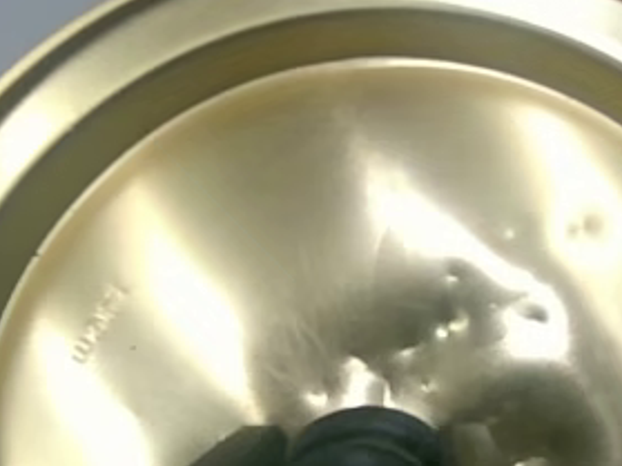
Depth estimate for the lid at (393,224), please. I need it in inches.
5.7 in.
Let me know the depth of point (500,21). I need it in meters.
0.134 m.
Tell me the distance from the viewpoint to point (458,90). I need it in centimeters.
14.3 cm.
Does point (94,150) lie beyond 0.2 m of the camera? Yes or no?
No.
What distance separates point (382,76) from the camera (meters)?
0.146 m.
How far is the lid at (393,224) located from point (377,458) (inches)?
1.7 in.
